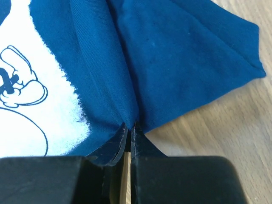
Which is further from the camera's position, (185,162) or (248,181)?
(248,181)

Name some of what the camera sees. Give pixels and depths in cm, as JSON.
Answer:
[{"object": "navy t-shirt", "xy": [178, 64], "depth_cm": 12.9}]

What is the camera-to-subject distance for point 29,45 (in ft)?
0.50

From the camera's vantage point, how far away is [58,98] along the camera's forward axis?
153mm

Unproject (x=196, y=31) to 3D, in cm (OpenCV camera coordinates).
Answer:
(4.4, -5.3, 12.2)

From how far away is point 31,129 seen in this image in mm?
159

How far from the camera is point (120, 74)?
0.13m

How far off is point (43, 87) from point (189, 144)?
142 millimetres

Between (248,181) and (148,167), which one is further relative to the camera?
(248,181)

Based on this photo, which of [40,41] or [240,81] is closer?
[240,81]

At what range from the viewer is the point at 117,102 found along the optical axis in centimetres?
13.6

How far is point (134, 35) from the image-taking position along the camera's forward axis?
0.13 metres

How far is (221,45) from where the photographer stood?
0.12 meters

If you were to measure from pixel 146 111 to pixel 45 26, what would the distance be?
0.12 metres

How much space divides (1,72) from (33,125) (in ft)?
0.19

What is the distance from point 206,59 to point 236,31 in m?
0.03

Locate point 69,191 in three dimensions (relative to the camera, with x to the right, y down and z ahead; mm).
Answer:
(-12, 16, 30)

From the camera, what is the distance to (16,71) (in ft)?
0.51
